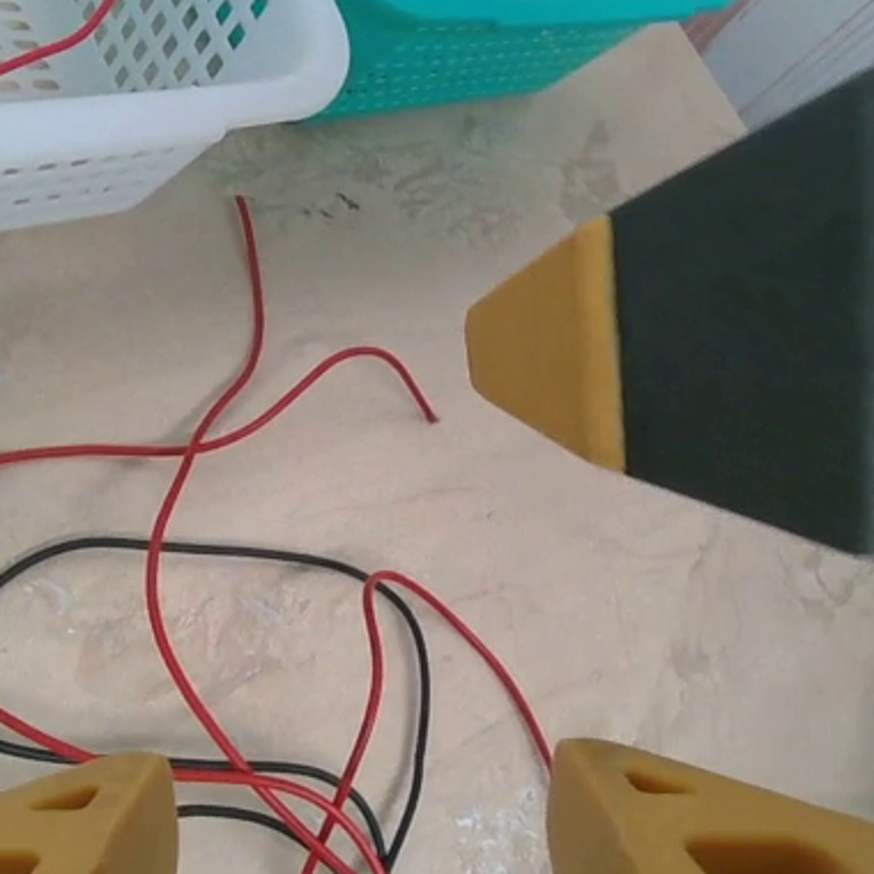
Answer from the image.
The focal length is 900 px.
Question: What's the straight-line gap from fingertip to the teal basket at 415,37?
Answer: 315 millimetres.

Question: Quick one: fingertip distance to the white basket at 221,37?
Answer: 280 millimetres.

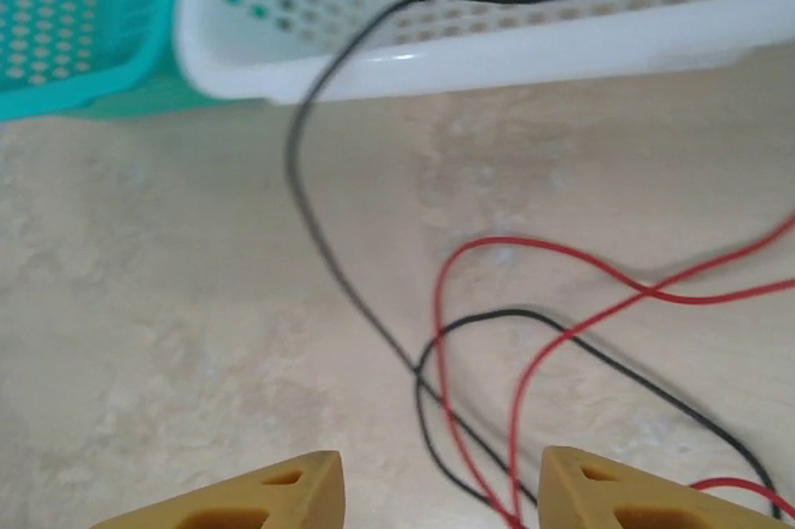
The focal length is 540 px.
Question: What's the straight-line gap from fingertip to the white basket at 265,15?
Answer: 246 millimetres.

